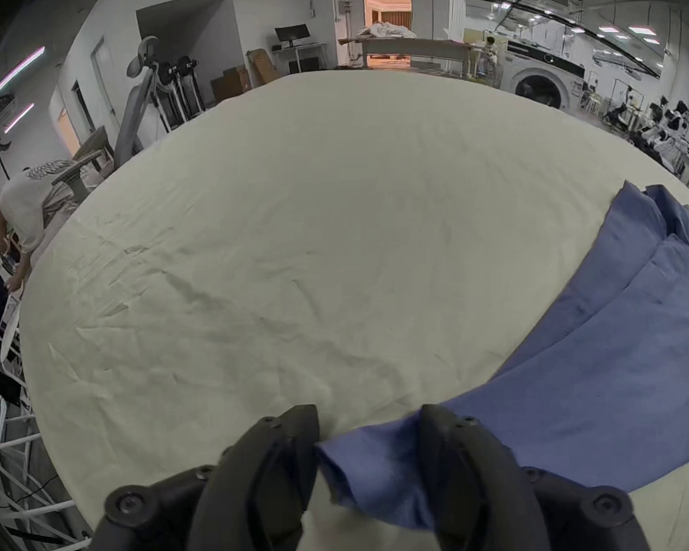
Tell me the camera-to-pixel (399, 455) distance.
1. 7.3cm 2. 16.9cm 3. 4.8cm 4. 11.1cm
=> 4
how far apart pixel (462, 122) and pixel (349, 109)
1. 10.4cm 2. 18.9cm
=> 2
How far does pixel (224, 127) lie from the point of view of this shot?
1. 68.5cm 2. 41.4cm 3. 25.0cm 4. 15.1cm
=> 2
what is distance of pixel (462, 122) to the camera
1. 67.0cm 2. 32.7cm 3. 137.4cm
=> 2
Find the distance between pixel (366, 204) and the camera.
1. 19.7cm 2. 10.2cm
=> 1
